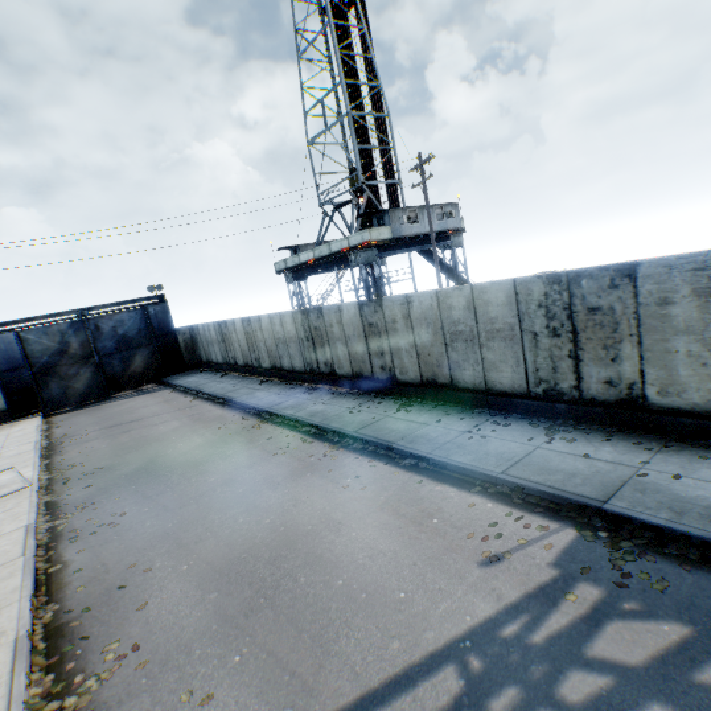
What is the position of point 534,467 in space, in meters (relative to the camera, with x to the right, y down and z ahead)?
(3.43, 2.16, 8.17)

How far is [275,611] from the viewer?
5.97m

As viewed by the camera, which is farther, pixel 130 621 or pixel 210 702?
pixel 130 621

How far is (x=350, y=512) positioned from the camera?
26.9ft

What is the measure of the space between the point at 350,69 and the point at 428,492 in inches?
1469

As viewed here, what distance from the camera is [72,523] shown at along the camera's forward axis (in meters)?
10.1

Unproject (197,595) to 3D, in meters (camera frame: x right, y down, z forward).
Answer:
(-2.54, 3.86, 6.63)

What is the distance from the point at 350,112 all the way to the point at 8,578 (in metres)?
31.4

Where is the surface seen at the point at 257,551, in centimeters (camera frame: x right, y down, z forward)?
(-178, 355, 750)

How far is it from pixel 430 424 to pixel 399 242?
20272mm

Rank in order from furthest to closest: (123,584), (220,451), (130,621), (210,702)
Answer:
(220,451) > (123,584) > (130,621) > (210,702)

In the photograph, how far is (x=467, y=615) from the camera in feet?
17.4

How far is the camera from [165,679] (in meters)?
5.15

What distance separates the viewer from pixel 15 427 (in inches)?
931

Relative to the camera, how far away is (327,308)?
16.6m

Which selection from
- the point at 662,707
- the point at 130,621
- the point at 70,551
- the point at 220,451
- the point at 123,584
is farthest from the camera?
the point at 220,451

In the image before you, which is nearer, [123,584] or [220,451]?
[123,584]

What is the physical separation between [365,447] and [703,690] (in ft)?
25.9

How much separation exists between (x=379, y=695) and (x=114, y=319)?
103 feet

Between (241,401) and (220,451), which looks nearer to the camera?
(220,451)

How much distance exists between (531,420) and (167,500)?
921 cm

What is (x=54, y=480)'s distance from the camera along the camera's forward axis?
1364 centimetres

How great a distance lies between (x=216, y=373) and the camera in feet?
93.5
